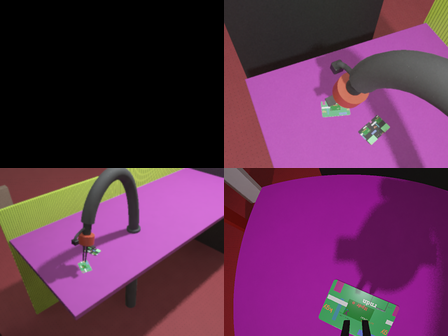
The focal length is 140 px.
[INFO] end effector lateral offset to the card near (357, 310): Right 0.2 cm
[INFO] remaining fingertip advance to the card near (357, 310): 3.5 cm
